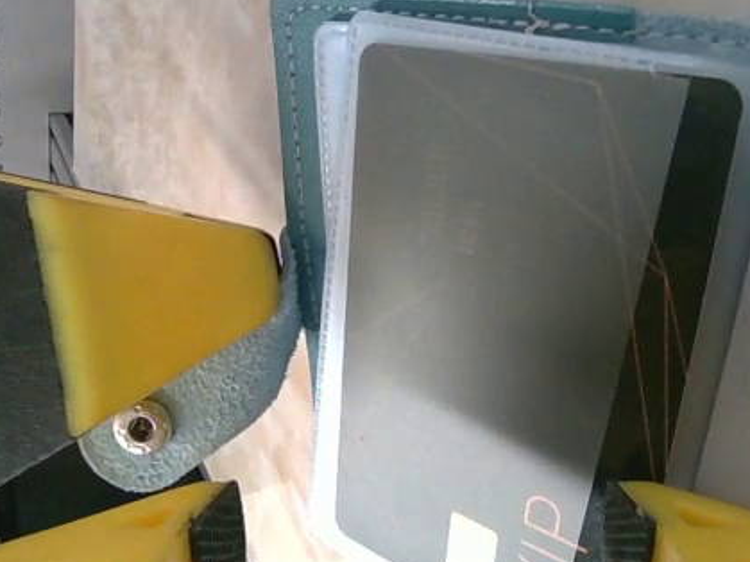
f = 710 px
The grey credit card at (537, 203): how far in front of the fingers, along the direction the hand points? Around 17 mm forward.
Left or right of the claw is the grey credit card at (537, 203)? The grey credit card at (537, 203)? right.
